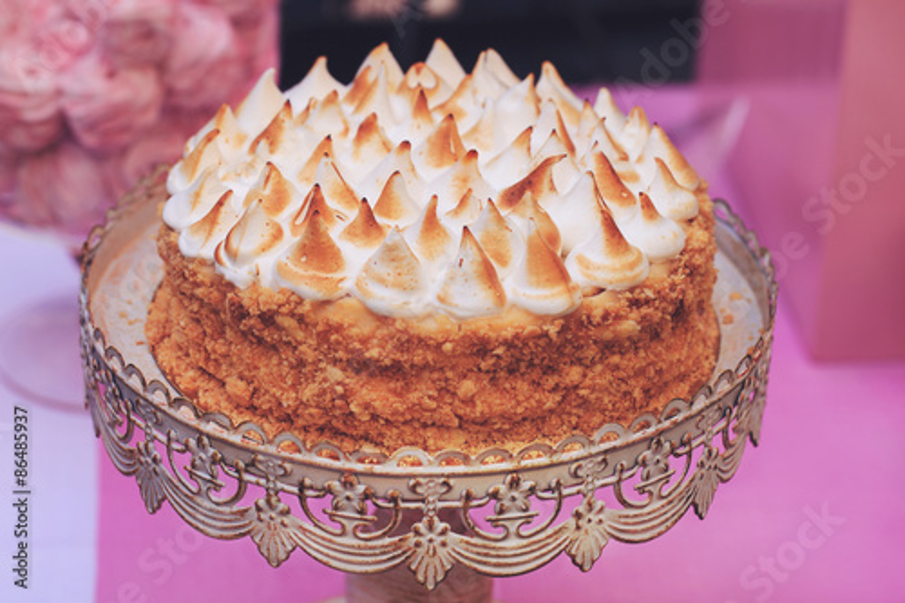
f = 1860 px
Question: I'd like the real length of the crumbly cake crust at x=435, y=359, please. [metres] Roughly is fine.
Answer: ~0.23 metres

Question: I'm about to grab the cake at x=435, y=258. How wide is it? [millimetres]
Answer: ~235 millimetres

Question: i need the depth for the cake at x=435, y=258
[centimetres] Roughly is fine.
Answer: ~78 centimetres

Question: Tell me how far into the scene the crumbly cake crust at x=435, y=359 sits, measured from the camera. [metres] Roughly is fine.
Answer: ~0.77 metres

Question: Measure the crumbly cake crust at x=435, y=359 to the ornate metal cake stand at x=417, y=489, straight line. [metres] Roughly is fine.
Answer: ~0.06 metres

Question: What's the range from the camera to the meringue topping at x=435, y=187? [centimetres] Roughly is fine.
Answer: ~83 centimetres

